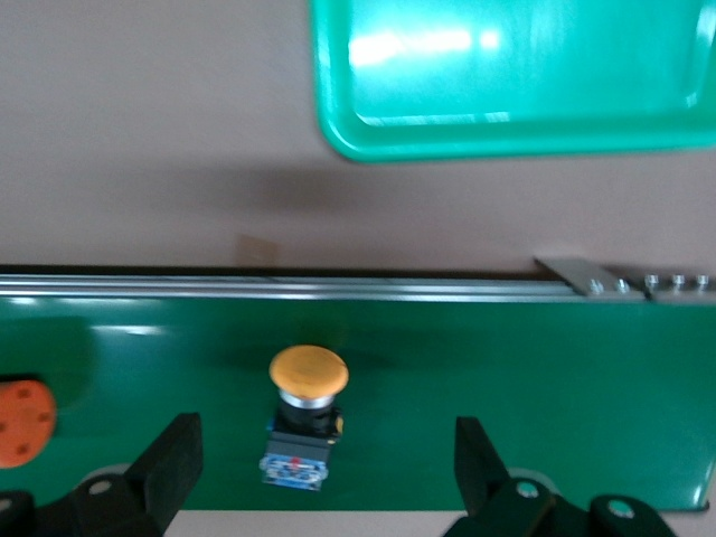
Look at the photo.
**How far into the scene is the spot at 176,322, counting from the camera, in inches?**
Somewhere near 9.3 in.

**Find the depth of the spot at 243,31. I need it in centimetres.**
About 25.1 cm.

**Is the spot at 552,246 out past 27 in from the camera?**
No

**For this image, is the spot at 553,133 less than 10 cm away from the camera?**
No

